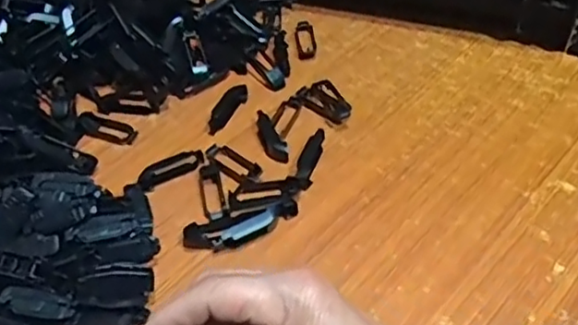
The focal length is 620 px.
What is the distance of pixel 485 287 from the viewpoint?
0.419m

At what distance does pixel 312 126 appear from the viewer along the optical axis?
52.5 cm

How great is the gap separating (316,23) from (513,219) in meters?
0.289

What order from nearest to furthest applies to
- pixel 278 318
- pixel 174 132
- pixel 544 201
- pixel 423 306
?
1. pixel 278 318
2. pixel 423 306
3. pixel 544 201
4. pixel 174 132

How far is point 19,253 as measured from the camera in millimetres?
430

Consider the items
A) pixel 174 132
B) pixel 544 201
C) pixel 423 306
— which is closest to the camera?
pixel 423 306

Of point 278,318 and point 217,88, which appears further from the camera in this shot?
point 217,88

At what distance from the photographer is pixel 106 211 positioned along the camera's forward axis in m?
0.446

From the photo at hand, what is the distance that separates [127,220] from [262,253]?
10.0 centimetres

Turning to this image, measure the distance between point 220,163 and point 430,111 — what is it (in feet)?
0.615

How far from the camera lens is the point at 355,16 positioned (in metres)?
0.631

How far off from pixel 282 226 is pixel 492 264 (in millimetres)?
153

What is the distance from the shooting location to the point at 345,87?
565mm

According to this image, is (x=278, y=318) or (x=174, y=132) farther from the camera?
(x=174, y=132)

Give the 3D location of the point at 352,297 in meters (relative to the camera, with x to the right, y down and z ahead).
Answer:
(0.044, 0.093, 0.428)

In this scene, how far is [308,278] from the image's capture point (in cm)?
28.3

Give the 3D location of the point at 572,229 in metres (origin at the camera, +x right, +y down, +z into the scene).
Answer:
(0.205, 0.048, 0.443)

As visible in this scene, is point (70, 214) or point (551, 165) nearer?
point (70, 214)

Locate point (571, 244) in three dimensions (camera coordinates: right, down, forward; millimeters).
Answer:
(200, 58, 433)

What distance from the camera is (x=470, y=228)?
1.480 ft

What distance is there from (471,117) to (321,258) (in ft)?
0.616

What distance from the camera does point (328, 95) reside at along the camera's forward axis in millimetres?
543

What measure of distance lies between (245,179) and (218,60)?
0.153 m
